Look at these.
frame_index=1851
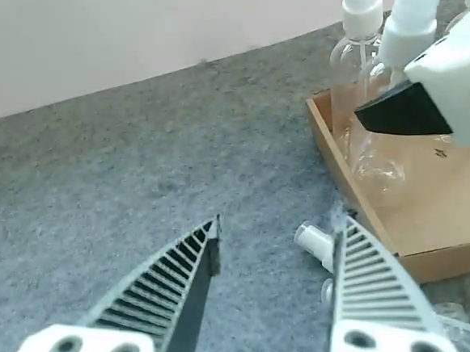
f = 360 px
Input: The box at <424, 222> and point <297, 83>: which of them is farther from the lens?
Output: Point <297, 83>
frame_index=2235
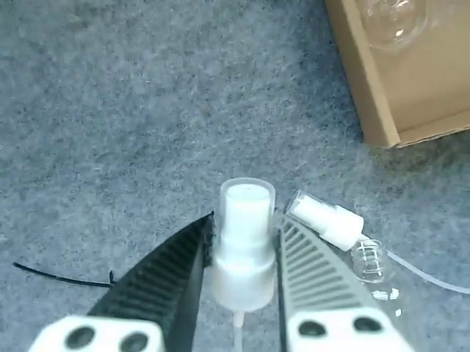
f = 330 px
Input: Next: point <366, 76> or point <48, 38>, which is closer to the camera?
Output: Point <366, 76>
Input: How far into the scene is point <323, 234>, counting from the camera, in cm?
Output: 19.2cm
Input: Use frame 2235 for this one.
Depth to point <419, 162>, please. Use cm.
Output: 19.3cm
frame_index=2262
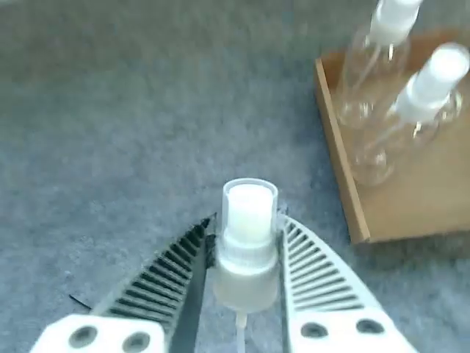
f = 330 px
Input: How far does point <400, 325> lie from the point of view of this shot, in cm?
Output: 25.2cm
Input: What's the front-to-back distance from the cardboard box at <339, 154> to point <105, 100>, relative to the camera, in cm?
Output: 8.7cm
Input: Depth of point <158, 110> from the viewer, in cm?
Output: 33.2cm
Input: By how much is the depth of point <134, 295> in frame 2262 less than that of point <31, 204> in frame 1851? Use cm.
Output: 26.1cm
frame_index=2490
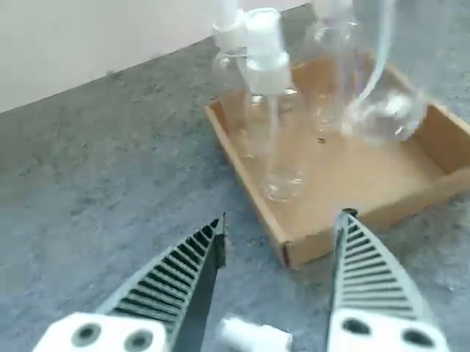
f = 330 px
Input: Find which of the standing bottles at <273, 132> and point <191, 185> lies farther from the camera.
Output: Point <191, 185>
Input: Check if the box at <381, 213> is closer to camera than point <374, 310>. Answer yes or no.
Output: No
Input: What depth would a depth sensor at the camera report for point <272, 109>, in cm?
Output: 19.7cm
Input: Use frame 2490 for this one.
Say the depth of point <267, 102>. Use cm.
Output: 19.3cm
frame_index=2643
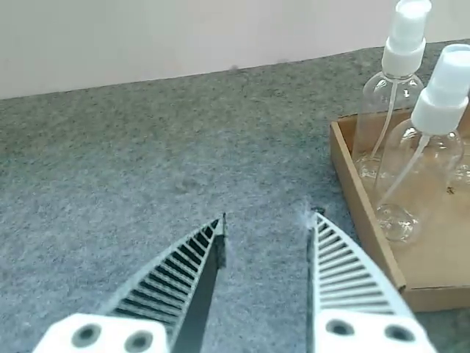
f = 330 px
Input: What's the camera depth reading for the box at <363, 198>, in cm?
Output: 23.0cm
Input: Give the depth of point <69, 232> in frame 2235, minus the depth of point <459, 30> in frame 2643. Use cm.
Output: -18.1cm
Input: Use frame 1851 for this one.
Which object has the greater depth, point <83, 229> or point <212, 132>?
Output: Point <212, 132>
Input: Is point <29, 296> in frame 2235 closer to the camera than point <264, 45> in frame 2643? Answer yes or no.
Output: Yes
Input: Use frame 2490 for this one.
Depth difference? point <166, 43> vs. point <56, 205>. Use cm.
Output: 12.1cm
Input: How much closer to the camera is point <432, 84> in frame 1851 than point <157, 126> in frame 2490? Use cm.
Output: 21.9cm
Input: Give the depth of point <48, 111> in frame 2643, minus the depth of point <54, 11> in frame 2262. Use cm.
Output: 6.4cm
